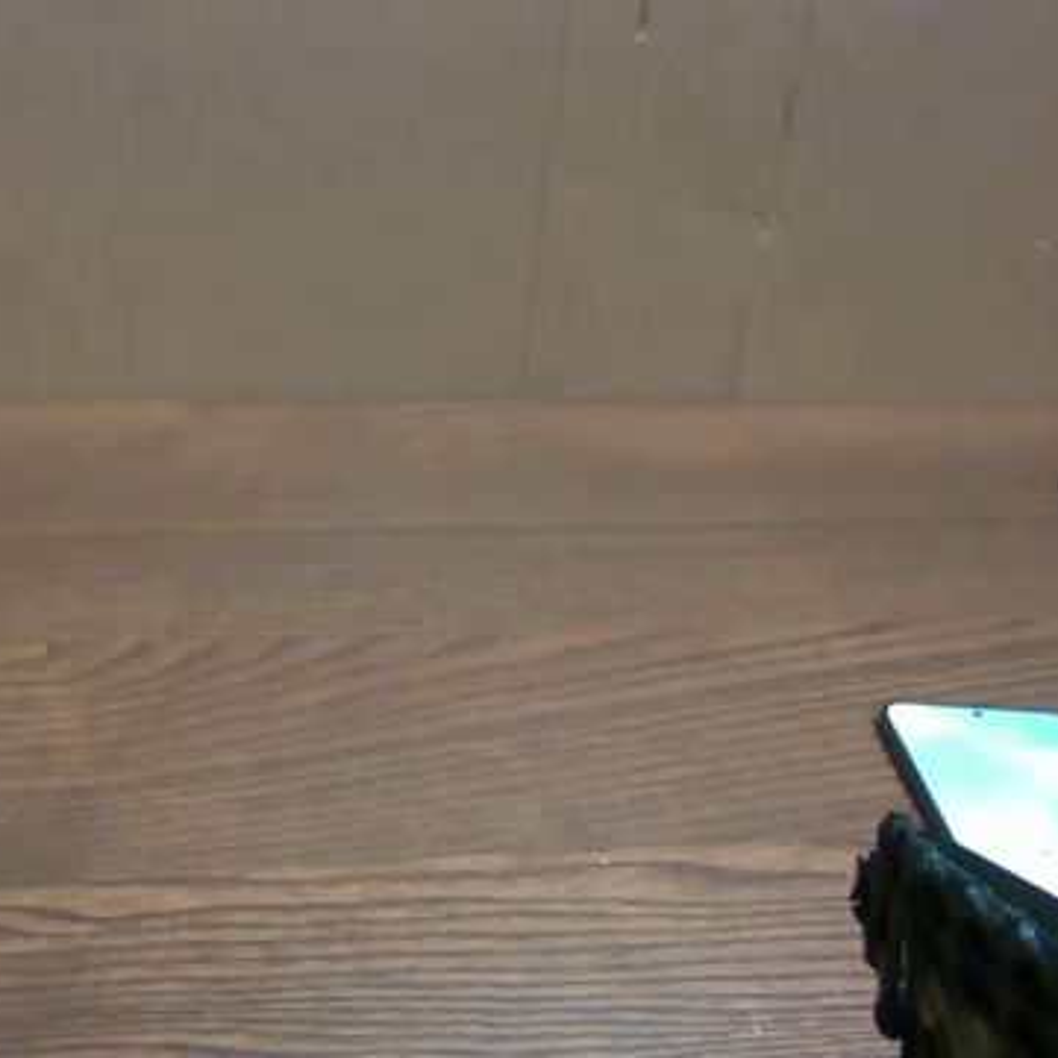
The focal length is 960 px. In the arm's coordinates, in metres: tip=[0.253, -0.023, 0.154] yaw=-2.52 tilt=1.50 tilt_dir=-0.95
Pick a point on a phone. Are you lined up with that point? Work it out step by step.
Phone: at (1015, 783)
Spot straight below the gripper: below the image
Offset right in the image ≈ 0.220 m
Offset up in the image ≈ 0.180 m
Image right, in the arm's axes = (cos(yaw), sin(yaw)) = (cos(-2.52), sin(-2.52)) = (-0.813, -0.582)
Image up, in the arm's axes = (-sin(yaw), cos(yaw)) = (0.582, -0.813)
Move = offset right · image right + offset up · image up = 0.220 · (-0.813, -0.582) + 0.180 · (0.582, -0.813) = (-0.074, -0.274) m
Goal = tip + move = (0.253, -0.023) + (-0.074, -0.274) = (0.179, -0.297) m
Distance to move = √((-0.074)² + (-0.274)²) = 0.284 m
Lined up (within 0.02 m)? 0.284 ≥ 0.02, so no
